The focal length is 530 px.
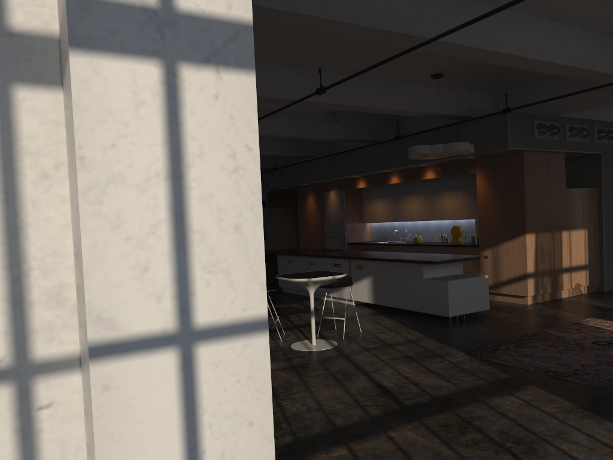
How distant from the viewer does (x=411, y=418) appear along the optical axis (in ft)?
14.2

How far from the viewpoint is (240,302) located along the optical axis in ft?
4.10

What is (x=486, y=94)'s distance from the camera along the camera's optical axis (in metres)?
10.1

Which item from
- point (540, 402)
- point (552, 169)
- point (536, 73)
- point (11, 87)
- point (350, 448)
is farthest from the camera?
point (552, 169)

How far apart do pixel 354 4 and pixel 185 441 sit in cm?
462

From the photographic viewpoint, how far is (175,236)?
117 cm

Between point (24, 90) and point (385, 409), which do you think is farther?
point (385, 409)

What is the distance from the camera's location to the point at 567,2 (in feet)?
19.5

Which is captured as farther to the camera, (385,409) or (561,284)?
(561,284)

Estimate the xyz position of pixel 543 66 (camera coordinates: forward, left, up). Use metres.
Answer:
(6.68, -2.71, 2.21)

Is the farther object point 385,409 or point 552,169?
point 552,169

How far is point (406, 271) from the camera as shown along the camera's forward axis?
28.8 feet

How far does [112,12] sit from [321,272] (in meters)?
6.32

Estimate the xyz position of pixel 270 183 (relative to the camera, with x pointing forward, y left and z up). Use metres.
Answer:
(16.46, 1.83, 1.80)

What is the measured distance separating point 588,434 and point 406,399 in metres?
1.51

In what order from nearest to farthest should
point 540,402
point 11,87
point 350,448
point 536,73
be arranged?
1. point 11,87
2. point 350,448
3. point 540,402
4. point 536,73

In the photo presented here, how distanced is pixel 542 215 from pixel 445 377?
5182mm

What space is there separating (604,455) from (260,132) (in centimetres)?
872

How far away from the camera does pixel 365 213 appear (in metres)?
14.1

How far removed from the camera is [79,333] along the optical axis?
3.86ft

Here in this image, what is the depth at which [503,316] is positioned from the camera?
332 inches

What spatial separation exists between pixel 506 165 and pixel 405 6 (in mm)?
4995

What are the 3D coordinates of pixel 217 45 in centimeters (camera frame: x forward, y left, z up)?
(121, 26, 45)
